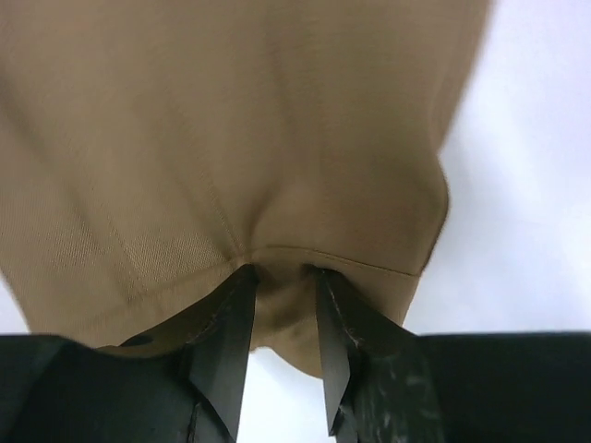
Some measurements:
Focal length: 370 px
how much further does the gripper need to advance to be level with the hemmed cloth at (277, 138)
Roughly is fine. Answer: 0.03 metres
